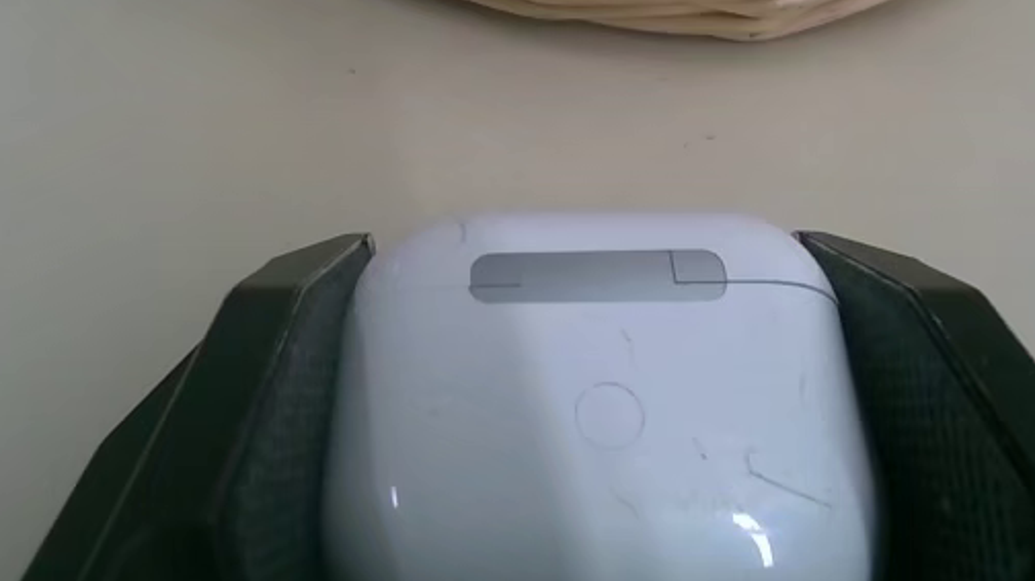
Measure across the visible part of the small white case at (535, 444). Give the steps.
Actual size ≈ 4.9 cm
Endpoints: (331, 449), (863, 436)
Size in the image = √((863 − 331)² + (449 − 436)²) = 532 px
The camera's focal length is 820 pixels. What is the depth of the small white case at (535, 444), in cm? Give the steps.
Distance from the camera = focal length × actual size ÷ size in the image = 820 × 4.9 ÷ 532 = 7.6 cm
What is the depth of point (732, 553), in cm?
6.8
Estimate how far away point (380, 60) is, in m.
0.13
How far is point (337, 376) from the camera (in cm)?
8.0
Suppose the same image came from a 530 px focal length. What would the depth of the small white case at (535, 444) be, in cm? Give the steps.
Distance from the camera = focal length × actual size ÷ size in the image = 530 × 4.9 ÷ 532 = 4.9 cm
